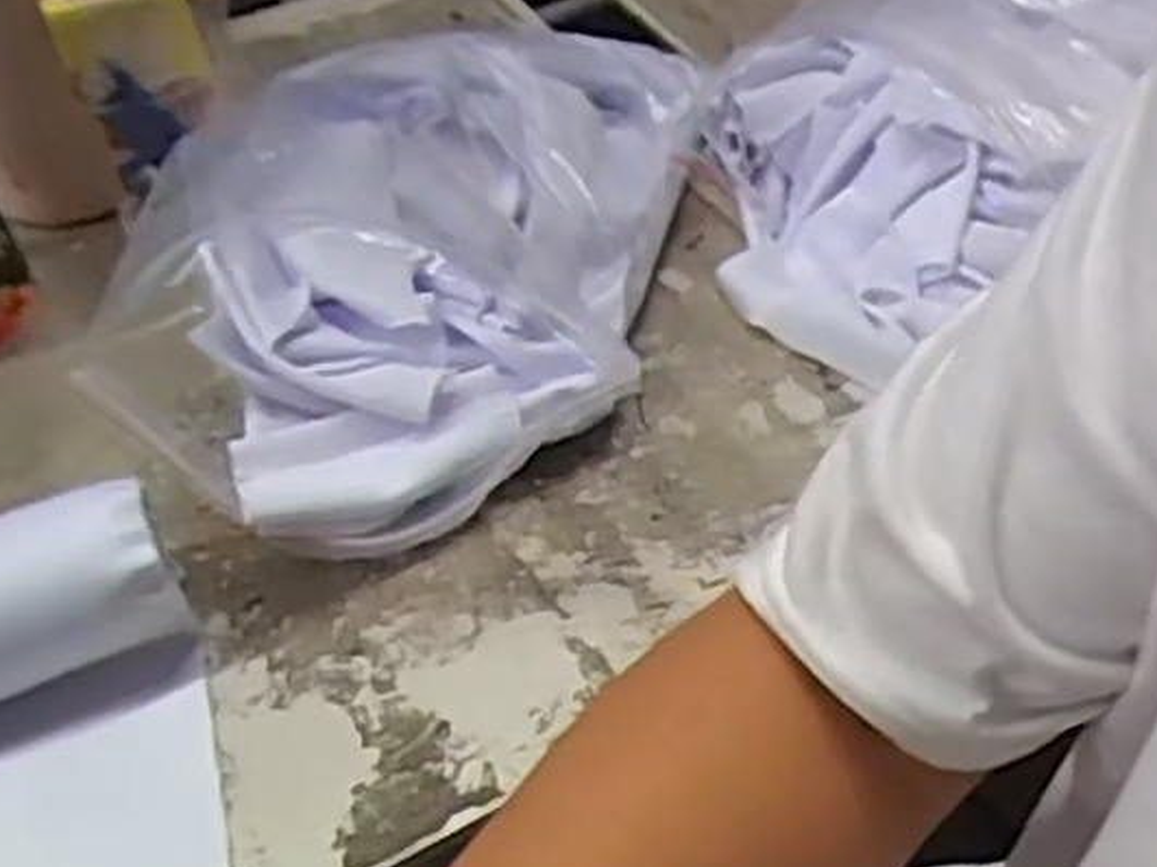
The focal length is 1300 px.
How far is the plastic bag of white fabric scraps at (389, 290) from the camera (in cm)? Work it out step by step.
Opposite edges: (103, 294), (648, 290)
Physical size ≈ 23.3 cm
Size in pixels = sqrt((648 - 103)^2 + (294 - 290)^2) = 545 px
Depth = focal length * physical size / size in pixels = 1300 * 23.3 / 545 = 55.6 cm
